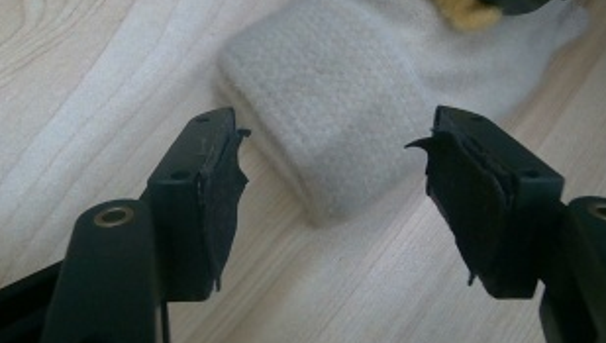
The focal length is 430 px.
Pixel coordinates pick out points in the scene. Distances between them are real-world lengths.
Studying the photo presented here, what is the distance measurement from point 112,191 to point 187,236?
92 mm

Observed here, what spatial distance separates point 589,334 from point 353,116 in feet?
0.286

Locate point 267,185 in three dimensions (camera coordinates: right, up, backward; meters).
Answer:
(-0.014, -0.005, -0.166)

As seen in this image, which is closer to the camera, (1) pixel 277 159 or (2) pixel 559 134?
(1) pixel 277 159

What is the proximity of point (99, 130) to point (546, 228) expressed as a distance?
0.149m

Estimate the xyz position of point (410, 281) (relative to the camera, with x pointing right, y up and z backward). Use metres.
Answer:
(0.042, -0.043, -0.169)

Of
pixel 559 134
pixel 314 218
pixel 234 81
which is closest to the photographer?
pixel 234 81

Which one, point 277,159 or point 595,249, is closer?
point 595,249

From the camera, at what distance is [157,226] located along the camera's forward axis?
7.7 centimetres

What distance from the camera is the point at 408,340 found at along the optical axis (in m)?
0.164

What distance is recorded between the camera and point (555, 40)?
0.182 meters

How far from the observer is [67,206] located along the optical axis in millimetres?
153

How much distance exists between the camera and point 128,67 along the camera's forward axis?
166 millimetres

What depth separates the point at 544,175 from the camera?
75 millimetres

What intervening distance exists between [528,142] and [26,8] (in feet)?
0.716

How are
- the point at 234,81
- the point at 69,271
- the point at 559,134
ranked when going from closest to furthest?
the point at 69,271
the point at 234,81
the point at 559,134

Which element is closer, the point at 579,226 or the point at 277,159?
the point at 579,226

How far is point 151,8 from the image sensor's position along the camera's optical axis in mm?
173

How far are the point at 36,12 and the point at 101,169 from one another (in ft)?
0.228

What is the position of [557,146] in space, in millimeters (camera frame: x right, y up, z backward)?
(116, 12, -192)

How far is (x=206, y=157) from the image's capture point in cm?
8.5

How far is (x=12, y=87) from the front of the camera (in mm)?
158

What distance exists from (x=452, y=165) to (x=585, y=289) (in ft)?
0.128
